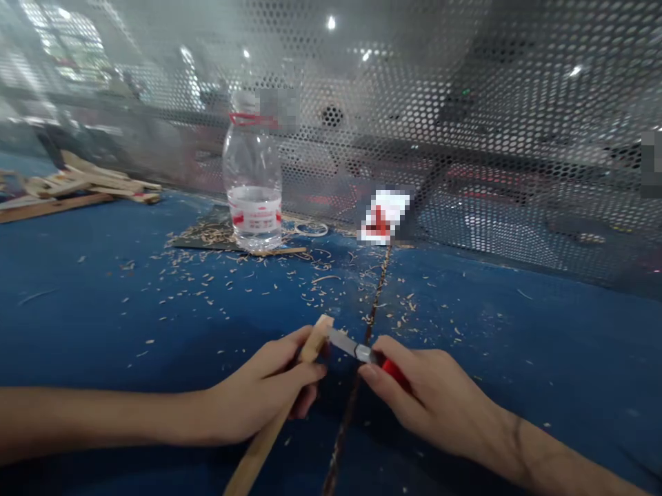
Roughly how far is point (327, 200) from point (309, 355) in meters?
0.624

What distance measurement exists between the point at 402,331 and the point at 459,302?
0.495 feet

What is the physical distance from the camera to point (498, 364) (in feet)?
0.979

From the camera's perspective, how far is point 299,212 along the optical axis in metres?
0.618

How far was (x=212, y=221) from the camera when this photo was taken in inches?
20.80

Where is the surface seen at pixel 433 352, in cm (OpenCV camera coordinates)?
(9.9, 13.5, 21.0)

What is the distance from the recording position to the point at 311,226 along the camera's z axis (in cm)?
55.8

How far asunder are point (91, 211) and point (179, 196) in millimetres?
206

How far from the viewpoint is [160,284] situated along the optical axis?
33.8 centimetres

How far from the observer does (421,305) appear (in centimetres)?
36.7

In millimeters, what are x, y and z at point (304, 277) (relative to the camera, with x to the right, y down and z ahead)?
(-49, 71, 387)

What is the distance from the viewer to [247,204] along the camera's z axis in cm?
35.5

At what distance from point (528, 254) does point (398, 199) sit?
0.436 meters

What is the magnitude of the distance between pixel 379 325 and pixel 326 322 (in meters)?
0.134

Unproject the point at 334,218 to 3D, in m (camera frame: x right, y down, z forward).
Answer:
(0.008, -0.108, 0.608)

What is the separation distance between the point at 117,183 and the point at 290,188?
0.519 meters

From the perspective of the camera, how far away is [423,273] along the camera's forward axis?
448mm

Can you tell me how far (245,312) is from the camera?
307 mm
